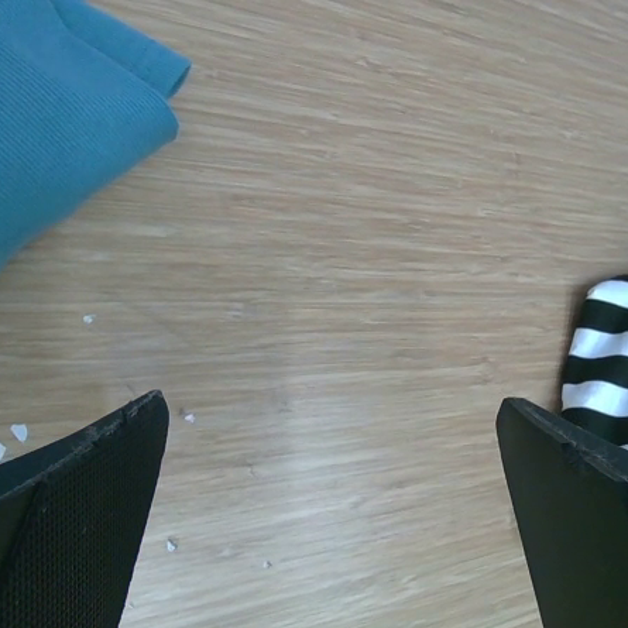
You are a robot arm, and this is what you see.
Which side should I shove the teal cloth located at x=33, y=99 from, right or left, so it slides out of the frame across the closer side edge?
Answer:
right
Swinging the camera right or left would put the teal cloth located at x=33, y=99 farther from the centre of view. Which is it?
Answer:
right
